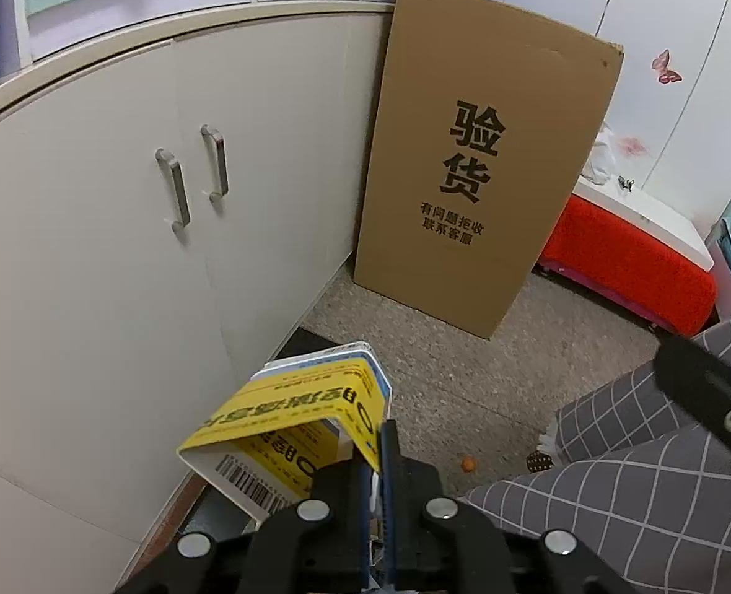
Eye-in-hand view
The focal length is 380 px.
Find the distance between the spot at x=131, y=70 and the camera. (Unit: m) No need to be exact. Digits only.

0.25

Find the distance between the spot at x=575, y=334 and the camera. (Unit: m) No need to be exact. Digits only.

1.09

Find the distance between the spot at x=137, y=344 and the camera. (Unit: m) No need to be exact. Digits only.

0.40

